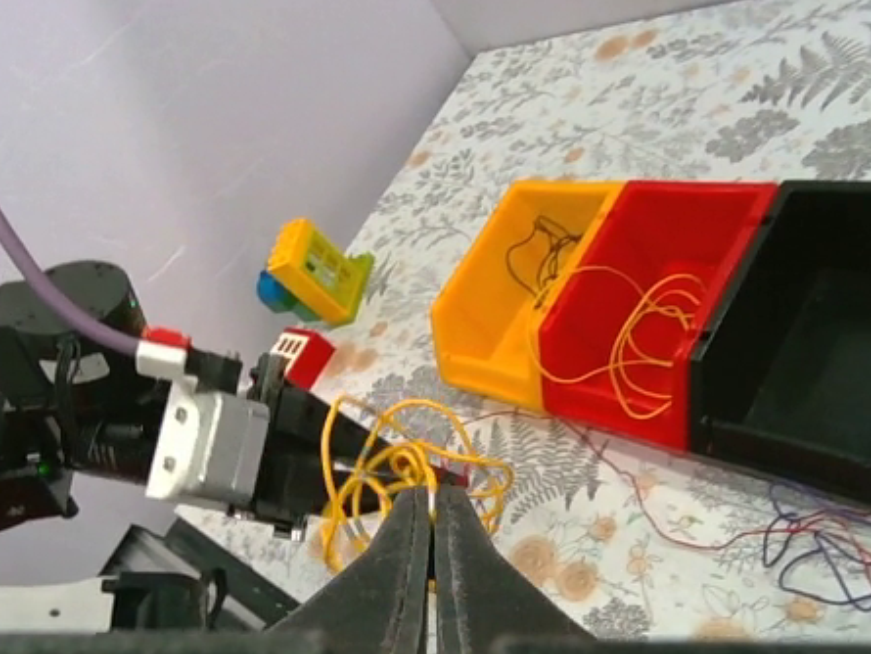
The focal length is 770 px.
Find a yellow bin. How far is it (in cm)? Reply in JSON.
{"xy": [539, 233], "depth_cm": 67.1}
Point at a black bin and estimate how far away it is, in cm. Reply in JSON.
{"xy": [828, 339], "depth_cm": 49.6}
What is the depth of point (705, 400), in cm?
46.4
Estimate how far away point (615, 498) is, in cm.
53.0
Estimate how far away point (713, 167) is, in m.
0.647
